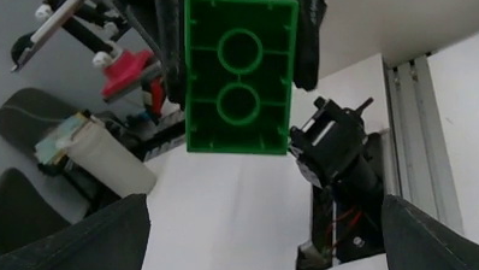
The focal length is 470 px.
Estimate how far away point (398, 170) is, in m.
0.631
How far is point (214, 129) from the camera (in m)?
0.147
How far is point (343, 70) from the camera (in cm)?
84.3
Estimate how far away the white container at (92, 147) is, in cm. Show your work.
Actual size ≈ 17.6 cm
Opposite edges: (76, 132), (143, 193)
Apparent size = sqrt((143 - 76)^2 + (193 - 132)^2) = 91 px
Depth = focal length * actual size / apparent size = 470 * 17.6 / 91 = 90.9 cm
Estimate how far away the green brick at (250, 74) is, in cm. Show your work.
Actual size ≈ 3.1 cm
Opposite edges: (187, 72), (292, 76)
Apparent size = sqrt((292 - 187)^2 + (76 - 72)^2) = 105 px
Depth = focal length * actual size / apparent size = 470 * 3.1 / 105 = 13.9 cm
